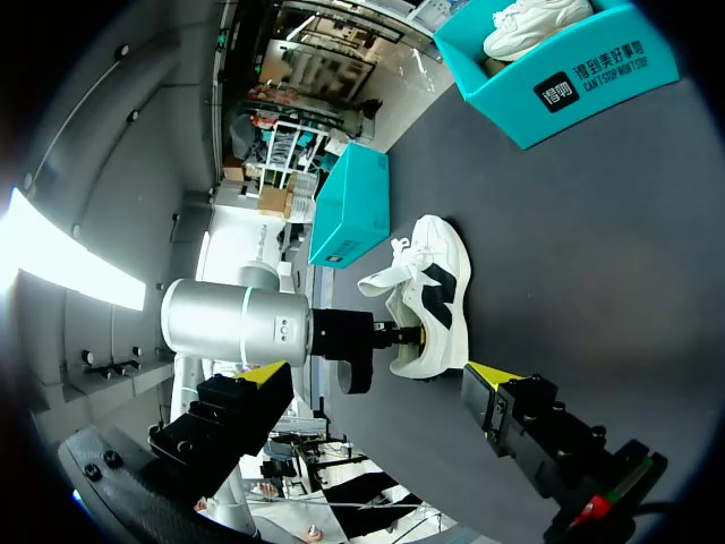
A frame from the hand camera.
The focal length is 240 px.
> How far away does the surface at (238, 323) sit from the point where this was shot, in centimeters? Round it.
Roughly 22 centimeters.
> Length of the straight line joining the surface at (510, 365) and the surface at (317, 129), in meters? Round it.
Roughly 3.58 meters.
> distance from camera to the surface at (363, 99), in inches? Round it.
Roughly 150 inches.
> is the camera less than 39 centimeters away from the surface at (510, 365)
Yes.
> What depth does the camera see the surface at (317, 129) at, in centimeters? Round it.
Roughly 285 centimeters.
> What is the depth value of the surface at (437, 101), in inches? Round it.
Roughly 19 inches.
